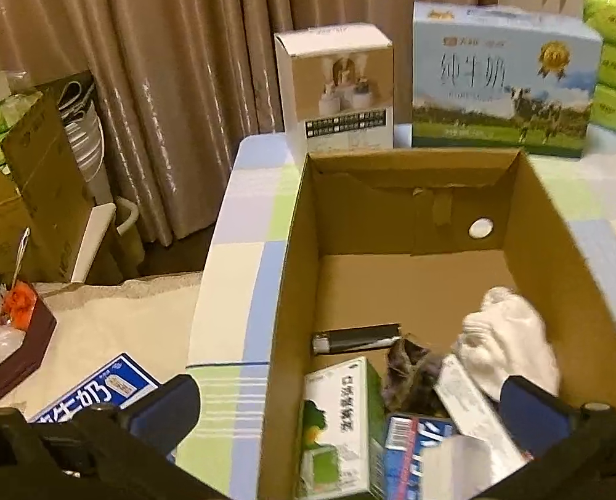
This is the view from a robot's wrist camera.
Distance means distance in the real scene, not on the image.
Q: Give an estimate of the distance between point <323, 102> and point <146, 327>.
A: 526 mm
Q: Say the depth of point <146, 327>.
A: 819 mm
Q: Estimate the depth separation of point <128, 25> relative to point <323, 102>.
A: 734 mm
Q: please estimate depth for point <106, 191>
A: 1529 mm
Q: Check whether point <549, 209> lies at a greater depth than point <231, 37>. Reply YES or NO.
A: NO
